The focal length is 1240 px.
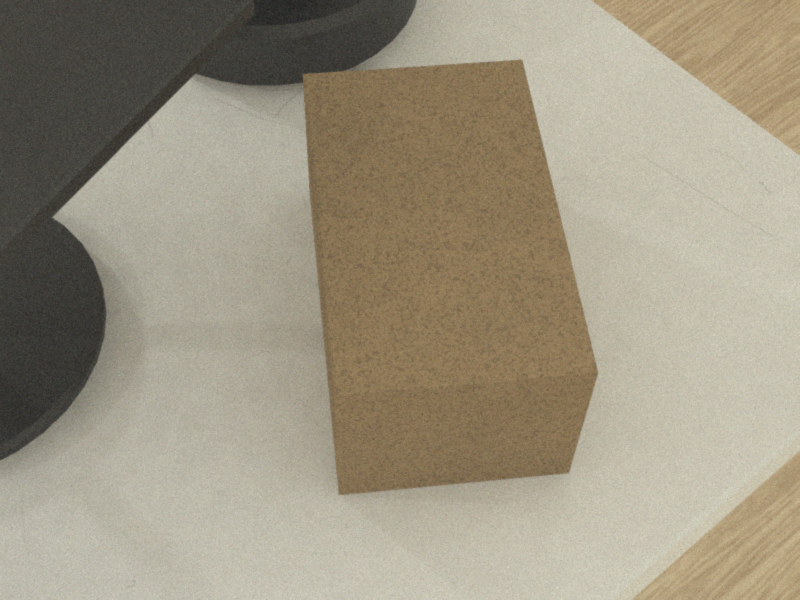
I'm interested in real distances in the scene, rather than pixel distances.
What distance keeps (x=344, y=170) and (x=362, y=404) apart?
0.293 ft

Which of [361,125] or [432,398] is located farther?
[361,125]

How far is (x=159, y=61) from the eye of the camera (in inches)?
14.14

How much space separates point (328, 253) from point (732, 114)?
0.743 ft

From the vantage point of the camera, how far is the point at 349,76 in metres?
0.453

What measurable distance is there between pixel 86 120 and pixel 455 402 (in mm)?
140

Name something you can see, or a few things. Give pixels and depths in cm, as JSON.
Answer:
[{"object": "box", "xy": [442, 279], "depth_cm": 40.2}]

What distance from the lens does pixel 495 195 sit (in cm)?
42.2

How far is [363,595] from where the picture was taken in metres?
0.413

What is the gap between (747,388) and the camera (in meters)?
0.462

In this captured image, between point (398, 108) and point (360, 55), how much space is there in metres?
0.109

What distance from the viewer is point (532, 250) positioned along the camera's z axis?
40.9cm

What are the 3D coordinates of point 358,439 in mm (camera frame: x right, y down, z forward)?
(-13, 45, 401)

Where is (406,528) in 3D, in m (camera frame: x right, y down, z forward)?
(0.002, 0.079, 0.427)

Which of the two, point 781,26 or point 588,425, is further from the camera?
point 781,26

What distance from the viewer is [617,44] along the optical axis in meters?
0.566

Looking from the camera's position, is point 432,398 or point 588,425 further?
point 588,425

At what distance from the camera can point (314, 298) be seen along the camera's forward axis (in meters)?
0.481
